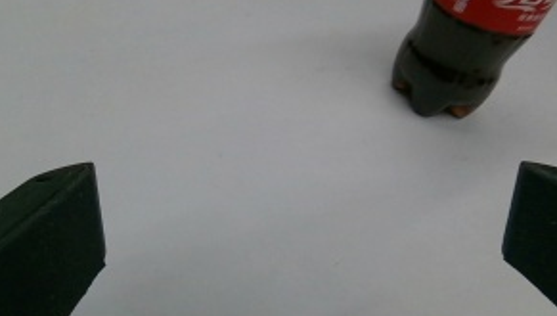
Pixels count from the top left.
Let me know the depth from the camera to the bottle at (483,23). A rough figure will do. 22 cm.
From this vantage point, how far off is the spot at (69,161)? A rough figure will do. 19 cm.
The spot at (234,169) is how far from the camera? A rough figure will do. 21 cm.
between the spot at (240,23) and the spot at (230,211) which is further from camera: The spot at (240,23).
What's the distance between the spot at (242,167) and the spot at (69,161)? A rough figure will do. 8 cm.
